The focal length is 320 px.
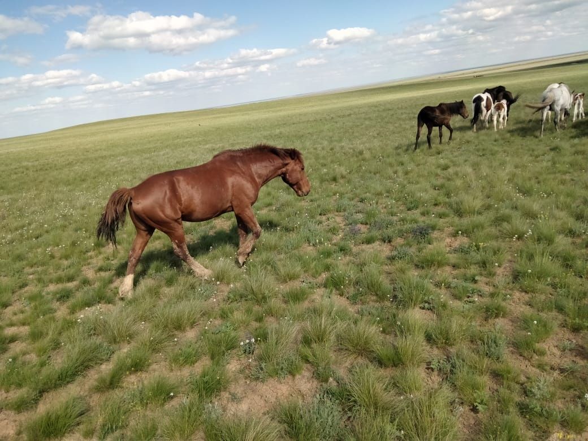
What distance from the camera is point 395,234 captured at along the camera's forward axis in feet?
23.4

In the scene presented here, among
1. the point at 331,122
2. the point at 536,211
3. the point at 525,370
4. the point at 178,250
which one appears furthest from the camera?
the point at 331,122

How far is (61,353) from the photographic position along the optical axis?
4.37 m

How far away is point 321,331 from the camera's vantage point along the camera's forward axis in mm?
4098

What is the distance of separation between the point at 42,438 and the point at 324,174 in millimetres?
11413

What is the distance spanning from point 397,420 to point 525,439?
104cm

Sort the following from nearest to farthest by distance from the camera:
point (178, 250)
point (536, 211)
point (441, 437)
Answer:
point (441, 437) < point (178, 250) < point (536, 211)

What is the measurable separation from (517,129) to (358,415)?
18.2 meters

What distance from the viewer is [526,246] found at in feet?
19.3

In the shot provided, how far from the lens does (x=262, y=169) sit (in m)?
6.86

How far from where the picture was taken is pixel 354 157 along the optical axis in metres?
15.6

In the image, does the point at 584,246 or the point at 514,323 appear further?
the point at 584,246

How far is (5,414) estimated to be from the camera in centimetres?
340

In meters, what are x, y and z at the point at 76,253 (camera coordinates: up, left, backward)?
(-0.81, 5.36, -8.00)

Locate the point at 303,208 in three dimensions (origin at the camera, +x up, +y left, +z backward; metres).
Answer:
(0.35, -0.28, -9.73)

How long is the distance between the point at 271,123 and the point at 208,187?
39669mm

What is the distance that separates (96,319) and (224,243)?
3244mm

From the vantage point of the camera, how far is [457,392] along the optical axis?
3.22 meters

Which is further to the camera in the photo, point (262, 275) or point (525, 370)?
point (262, 275)

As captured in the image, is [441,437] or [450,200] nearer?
[441,437]

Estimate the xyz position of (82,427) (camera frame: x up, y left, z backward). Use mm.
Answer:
(-1995, 2038, -3137)

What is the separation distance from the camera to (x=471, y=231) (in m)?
6.84

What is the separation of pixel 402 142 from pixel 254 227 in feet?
43.2
